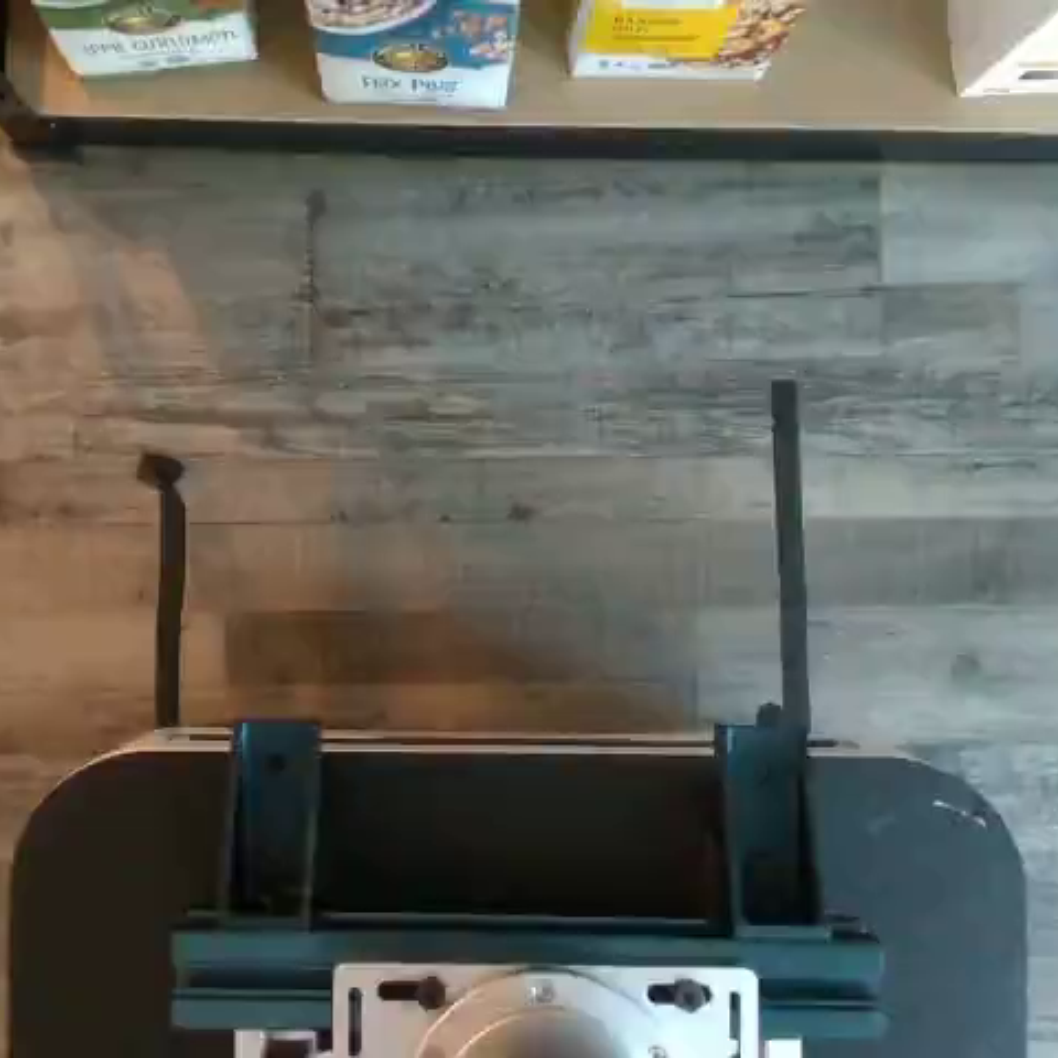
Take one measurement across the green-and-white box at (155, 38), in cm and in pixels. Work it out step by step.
Actual span: about 12.7 cm
Edges: (54, 38), (254, 38)
Apparent span = 254 - 54 = 200 px
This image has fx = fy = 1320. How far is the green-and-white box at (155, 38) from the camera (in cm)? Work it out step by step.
Distance from the camera = focal length * actual span / apparent span = 1320 * 12.7 / 200 = 83.8 cm
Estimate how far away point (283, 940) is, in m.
0.596
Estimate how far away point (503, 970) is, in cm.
58.4
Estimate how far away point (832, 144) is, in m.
0.938
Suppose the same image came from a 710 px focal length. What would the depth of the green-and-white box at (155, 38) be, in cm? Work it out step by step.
Distance from the camera = focal length * actual span / apparent span = 710 * 12.7 / 200 = 45.1 cm
